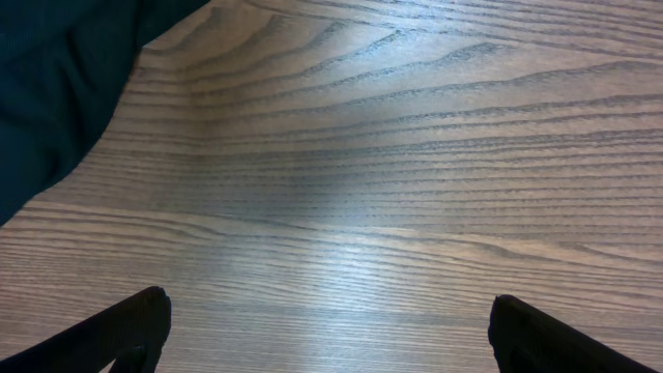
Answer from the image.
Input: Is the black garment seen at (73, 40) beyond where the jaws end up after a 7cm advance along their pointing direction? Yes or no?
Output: Yes.
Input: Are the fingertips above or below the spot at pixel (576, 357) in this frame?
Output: In the frame, the fingertips are above the spot at pixel (576, 357).
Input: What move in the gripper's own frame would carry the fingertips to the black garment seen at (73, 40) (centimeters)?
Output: You'd move 12.1cm left, 6.5cm up and 9.9cm forward.
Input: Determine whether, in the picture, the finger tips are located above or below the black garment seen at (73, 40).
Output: The finger tips appear below the black garment seen at (73, 40) in the picture.
